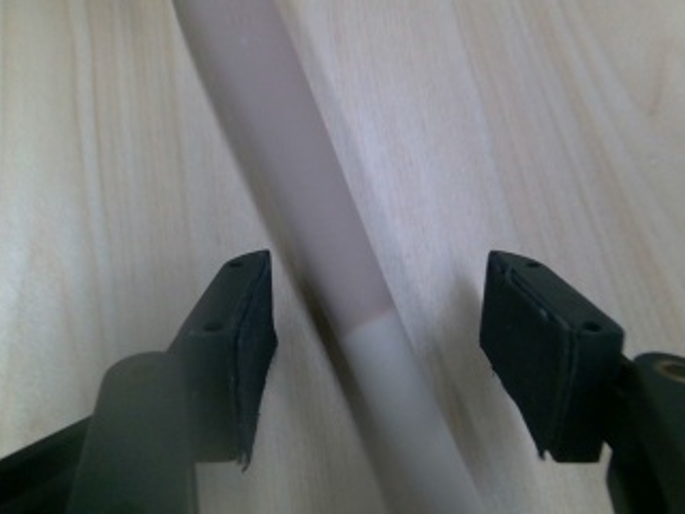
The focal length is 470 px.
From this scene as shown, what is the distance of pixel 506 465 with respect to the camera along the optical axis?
107 millimetres

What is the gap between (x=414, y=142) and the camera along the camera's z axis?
0.412ft

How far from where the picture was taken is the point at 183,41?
13.0cm

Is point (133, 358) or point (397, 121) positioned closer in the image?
point (133, 358)

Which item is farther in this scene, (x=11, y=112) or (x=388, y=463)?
(x=11, y=112)

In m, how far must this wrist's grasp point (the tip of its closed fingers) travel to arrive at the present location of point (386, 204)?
0.022

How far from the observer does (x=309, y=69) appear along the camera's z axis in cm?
13.0

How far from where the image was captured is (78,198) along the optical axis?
117 millimetres

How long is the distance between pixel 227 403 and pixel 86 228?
2.86 inches

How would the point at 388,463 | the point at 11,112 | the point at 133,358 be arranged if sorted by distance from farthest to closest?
the point at 11,112, the point at 388,463, the point at 133,358

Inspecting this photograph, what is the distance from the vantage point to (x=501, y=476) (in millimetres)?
106

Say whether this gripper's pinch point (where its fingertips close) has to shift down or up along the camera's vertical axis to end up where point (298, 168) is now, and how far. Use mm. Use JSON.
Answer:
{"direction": "up", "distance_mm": 29}

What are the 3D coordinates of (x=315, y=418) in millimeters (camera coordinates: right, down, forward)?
(-6, 37, 107)

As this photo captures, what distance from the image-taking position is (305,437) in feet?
0.348

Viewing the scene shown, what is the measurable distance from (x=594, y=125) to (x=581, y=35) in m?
0.030

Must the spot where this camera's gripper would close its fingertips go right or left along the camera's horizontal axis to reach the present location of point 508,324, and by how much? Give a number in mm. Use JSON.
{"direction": "right", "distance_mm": 22}

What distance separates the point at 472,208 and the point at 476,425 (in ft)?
0.175

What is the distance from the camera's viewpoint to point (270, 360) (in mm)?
107

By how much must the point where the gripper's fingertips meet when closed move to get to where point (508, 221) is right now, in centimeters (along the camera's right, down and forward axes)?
(3.6, -1.5, 0.9)

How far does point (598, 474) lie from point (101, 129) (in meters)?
0.149

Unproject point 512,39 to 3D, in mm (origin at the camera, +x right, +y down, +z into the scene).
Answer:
(50, -63, 135)

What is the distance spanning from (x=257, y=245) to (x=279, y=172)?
0.79 inches

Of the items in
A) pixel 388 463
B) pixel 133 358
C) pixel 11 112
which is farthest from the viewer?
pixel 11 112

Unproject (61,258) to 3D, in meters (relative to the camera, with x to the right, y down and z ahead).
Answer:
(-0.070, 0.000, 0.114)

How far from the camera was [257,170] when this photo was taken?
0.121 meters

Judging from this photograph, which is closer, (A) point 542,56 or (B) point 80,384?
(B) point 80,384
